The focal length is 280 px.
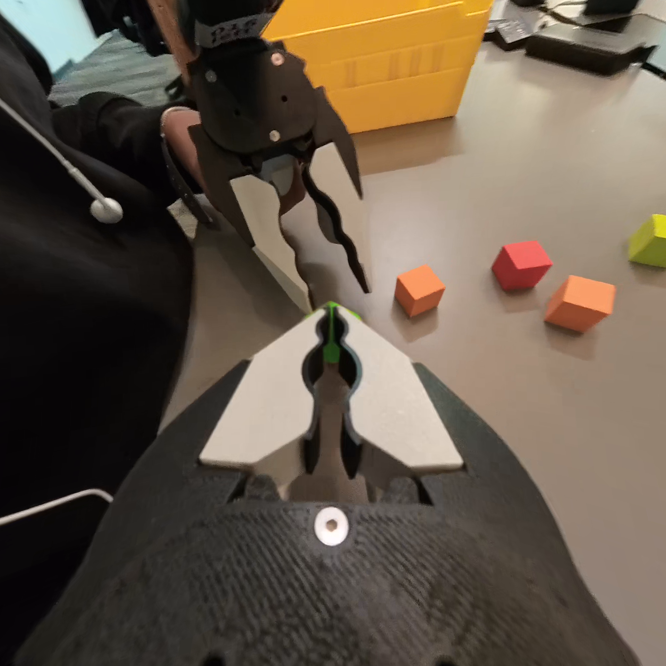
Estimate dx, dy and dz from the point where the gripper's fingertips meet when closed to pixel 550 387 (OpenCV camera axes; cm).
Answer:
(14.2, 5.0, 3.0)

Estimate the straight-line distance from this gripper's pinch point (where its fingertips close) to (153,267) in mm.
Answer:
162

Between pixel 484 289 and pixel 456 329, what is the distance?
46 mm

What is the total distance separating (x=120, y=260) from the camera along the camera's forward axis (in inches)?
7.71

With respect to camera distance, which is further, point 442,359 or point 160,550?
point 442,359

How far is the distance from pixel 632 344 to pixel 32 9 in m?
5.023

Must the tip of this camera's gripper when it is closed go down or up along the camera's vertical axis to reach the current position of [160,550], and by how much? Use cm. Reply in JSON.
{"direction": "down", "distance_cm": 5.1}

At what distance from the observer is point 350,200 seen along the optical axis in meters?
0.191

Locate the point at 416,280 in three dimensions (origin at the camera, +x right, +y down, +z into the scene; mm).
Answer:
(62, -39, 206)

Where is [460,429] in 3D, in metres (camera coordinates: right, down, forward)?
(0.033, 0.025, 0.072)

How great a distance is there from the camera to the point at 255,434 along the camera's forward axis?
70mm

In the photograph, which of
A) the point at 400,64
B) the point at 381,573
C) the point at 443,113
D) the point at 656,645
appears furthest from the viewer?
the point at 443,113

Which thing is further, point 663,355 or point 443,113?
point 443,113

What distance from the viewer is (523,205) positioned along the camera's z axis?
10.50 inches

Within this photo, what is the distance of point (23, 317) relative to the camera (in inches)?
5.39

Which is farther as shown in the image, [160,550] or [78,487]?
[78,487]

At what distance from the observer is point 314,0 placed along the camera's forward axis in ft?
1.290

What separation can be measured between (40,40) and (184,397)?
4.747 m

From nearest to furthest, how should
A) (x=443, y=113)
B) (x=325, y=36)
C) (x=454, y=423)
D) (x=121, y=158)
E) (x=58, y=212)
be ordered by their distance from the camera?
(x=454, y=423), (x=58, y=212), (x=121, y=158), (x=325, y=36), (x=443, y=113)

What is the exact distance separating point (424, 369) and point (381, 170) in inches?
11.94

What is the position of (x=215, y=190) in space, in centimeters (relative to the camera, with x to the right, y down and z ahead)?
(-7.1, -8.6, 16.8)

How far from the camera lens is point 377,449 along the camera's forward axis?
0.221 ft

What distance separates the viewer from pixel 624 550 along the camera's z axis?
13.9 centimetres

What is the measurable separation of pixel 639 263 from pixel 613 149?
164 millimetres

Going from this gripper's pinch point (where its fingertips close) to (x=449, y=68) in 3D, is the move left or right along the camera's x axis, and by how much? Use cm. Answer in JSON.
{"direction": "right", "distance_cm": 12.9}

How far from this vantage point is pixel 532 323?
0.206 m

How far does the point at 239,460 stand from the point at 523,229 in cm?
29.7
